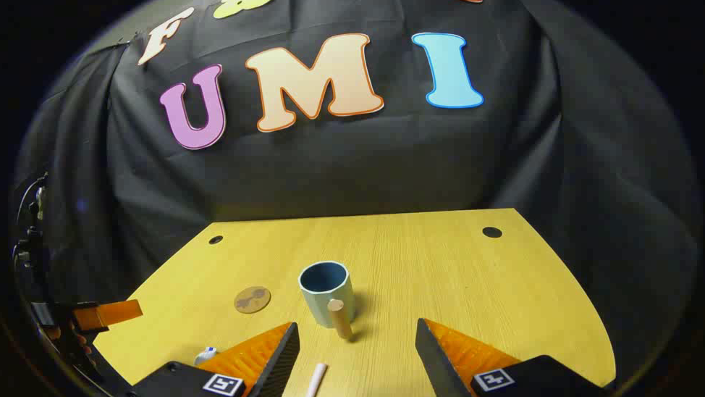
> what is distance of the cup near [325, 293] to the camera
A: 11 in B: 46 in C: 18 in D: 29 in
A: 11 in
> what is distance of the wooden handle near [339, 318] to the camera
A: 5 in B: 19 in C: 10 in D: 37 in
C: 10 in
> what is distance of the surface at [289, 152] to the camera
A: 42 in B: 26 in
B: 26 in
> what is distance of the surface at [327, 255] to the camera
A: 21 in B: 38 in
A: 21 in
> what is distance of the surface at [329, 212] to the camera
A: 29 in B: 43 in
A: 29 in
